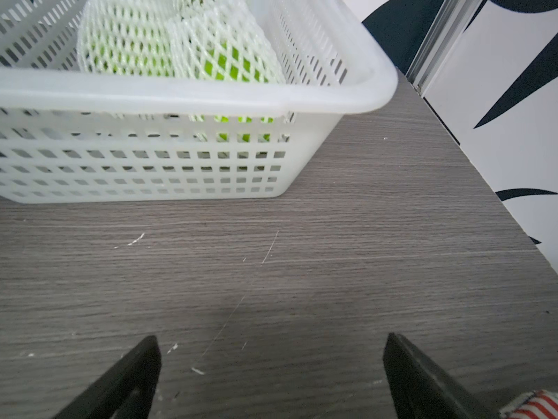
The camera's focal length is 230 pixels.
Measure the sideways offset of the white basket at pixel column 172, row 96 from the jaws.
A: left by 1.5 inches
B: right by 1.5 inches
A
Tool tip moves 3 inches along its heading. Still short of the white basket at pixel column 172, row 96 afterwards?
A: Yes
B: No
B
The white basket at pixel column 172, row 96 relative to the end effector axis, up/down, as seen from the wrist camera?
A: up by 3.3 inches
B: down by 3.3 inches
A
